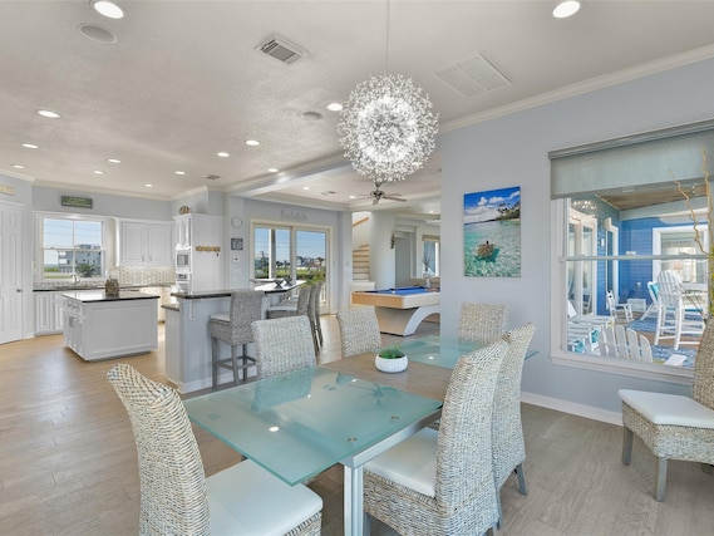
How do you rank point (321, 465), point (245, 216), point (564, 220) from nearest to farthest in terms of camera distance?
point (321, 465)
point (564, 220)
point (245, 216)

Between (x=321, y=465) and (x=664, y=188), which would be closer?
(x=321, y=465)

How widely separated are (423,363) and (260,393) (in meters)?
1.04

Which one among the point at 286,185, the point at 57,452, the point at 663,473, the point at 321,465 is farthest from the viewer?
the point at 286,185

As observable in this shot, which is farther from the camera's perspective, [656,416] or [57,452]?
[57,452]

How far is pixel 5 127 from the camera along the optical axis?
445cm

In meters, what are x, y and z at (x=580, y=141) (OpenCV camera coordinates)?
(1.96, -1.11, 3.25)

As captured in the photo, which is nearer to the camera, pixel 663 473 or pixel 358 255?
pixel 663 473

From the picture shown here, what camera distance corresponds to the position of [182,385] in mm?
4063

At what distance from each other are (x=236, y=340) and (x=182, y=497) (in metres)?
2.82

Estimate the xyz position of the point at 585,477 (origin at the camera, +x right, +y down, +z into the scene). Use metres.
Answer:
(1.43, 1.31, 2.32)

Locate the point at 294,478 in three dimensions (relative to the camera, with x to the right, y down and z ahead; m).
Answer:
(-0.19, 0.63, 1.15)

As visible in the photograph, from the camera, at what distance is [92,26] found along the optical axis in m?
2.55

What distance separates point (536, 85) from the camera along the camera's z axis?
3.25m

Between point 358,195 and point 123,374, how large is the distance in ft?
25.8

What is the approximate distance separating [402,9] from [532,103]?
6.01 ft

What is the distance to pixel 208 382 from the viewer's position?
425cm

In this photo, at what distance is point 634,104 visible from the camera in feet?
9.79

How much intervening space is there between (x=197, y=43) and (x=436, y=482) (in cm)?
308

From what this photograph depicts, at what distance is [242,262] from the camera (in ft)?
27.3

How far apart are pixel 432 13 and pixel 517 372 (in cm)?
219

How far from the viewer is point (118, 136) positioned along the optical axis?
471 cm

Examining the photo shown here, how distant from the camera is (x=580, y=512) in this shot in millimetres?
2000
